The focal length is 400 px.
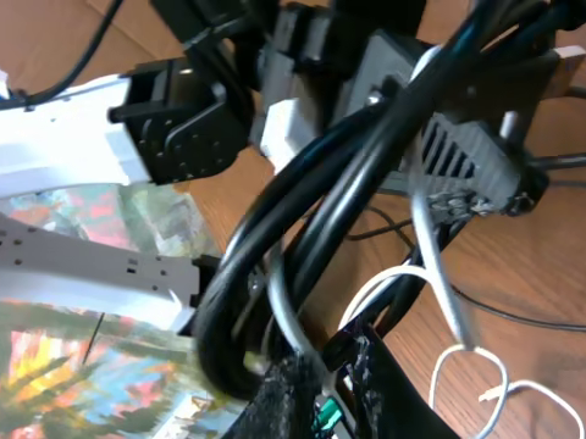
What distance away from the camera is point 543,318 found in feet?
1.092

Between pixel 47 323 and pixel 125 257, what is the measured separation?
806mm

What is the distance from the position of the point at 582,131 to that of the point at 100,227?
37.04 inches

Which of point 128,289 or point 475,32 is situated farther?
point 128,289

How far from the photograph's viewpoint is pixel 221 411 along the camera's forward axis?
1418 mm

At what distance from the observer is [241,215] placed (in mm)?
751

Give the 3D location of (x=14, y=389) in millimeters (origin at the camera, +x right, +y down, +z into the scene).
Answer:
(-720, 442, 1072)

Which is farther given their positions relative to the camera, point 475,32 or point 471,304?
point 471,304

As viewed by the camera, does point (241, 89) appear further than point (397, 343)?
No

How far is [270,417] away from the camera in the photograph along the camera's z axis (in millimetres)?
62

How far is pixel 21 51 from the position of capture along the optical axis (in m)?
0.738

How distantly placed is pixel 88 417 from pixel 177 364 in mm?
290

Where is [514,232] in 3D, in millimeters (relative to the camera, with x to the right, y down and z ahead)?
(225, 13, 385)

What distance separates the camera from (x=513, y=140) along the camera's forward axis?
0.410 ft

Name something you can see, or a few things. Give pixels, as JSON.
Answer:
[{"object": "white cord", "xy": [424, 238]}]

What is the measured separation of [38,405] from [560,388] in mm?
1280

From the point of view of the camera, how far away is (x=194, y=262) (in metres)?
0.429

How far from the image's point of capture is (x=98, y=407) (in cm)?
121.1
